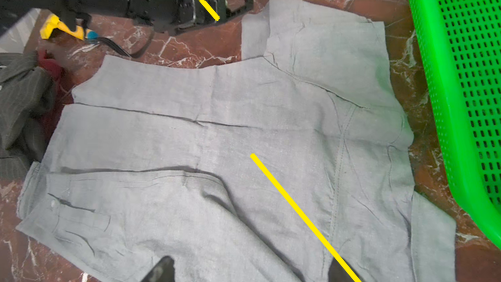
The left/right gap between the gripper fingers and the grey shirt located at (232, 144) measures 2.2 centimetres left.
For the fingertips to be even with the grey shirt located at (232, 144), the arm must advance 23.7 centimetres.
